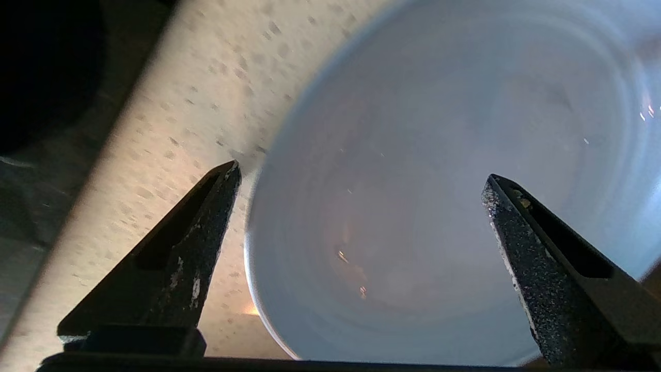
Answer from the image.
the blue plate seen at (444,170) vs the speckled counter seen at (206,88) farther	blue plate
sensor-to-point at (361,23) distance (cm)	11.3
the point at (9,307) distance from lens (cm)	12.9
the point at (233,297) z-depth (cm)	15.5
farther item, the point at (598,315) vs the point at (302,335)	point at (302,335)
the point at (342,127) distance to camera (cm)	12.9
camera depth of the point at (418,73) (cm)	12.5
